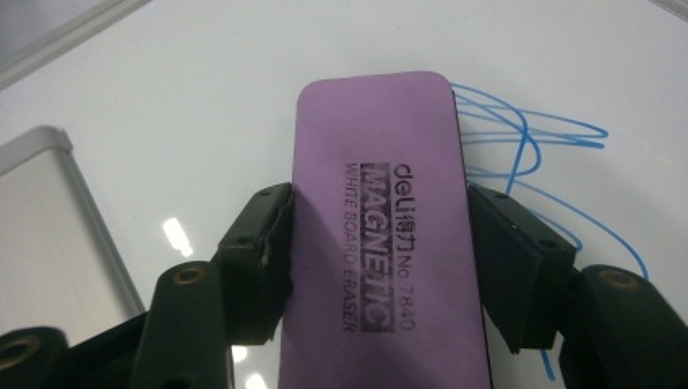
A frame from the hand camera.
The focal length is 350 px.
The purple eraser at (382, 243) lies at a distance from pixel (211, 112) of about 11.0 cm.
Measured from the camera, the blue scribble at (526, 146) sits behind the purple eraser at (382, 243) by 4.6 cm.
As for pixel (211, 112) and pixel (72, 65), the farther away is pixel (72, 65).
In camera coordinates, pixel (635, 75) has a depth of 13.6 cm.
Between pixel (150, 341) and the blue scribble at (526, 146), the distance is 13.1 cm.
